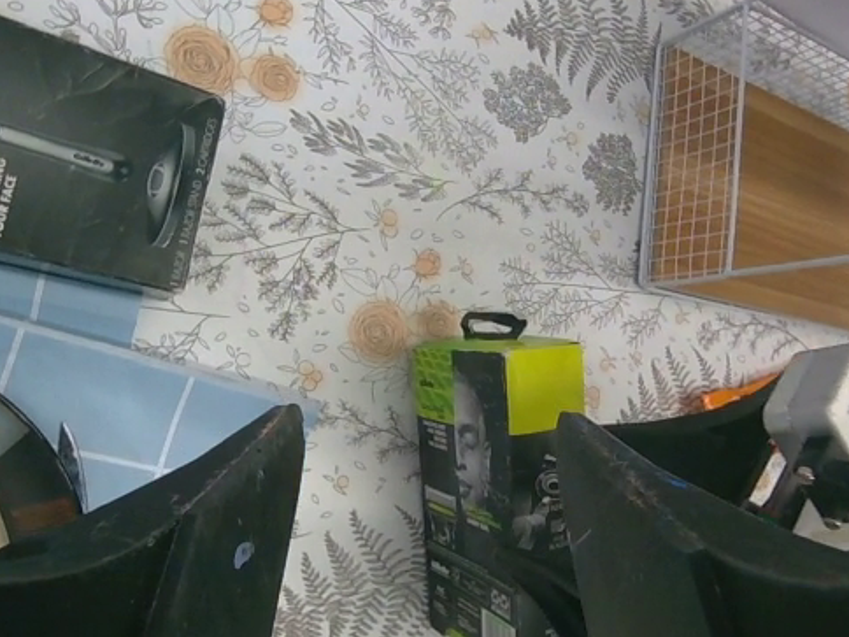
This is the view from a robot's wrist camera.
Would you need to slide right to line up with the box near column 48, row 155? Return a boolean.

false

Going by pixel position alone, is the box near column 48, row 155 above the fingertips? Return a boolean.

true

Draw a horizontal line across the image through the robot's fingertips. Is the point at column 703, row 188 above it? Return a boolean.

true

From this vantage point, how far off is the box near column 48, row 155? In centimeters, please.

29.2 centimeters

